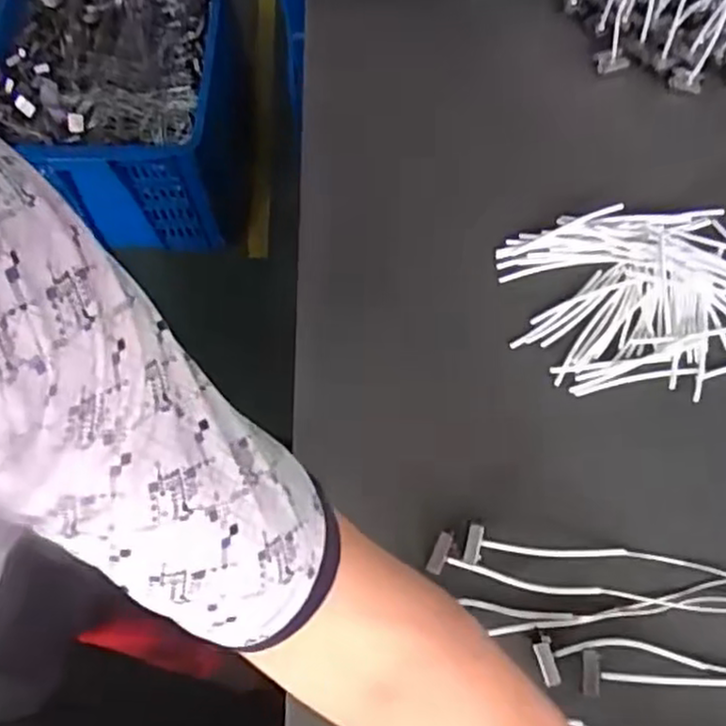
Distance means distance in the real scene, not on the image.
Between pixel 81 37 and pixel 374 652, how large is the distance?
1672 millimetres

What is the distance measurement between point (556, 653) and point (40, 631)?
14.79 inches

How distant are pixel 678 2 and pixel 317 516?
713mm

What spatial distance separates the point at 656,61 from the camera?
2.455ft

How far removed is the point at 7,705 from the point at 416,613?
342mm

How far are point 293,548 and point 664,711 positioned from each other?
0.381 metres

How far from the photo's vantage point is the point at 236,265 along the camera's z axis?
5.395 feet

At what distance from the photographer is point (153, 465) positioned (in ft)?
0.843

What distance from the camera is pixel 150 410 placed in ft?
0.851

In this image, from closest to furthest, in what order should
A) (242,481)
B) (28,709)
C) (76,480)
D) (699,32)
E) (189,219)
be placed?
(76,480)
(242,481)
(28,709)
(699,32)
(189,219)

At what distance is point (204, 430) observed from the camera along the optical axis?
0.274 m

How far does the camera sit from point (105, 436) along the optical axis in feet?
0.813

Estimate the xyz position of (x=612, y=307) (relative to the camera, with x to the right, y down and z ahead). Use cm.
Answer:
(23.2, -5.2, 64.5)

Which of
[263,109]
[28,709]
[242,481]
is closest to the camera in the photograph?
[242,481]

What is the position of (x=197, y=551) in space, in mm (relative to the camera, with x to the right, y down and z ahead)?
(-63, 72, 266)

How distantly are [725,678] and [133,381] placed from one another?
0.506m

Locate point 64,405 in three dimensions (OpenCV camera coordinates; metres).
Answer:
(-0.098, 0.014, 0.232)

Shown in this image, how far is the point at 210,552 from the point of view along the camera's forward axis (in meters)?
0.267

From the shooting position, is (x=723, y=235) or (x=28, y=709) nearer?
(x=28, y=709)

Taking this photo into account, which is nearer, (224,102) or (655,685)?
(655,685)

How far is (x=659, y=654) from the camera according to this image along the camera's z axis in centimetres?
52.6

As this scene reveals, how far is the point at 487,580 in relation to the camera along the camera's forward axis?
1.800 ft
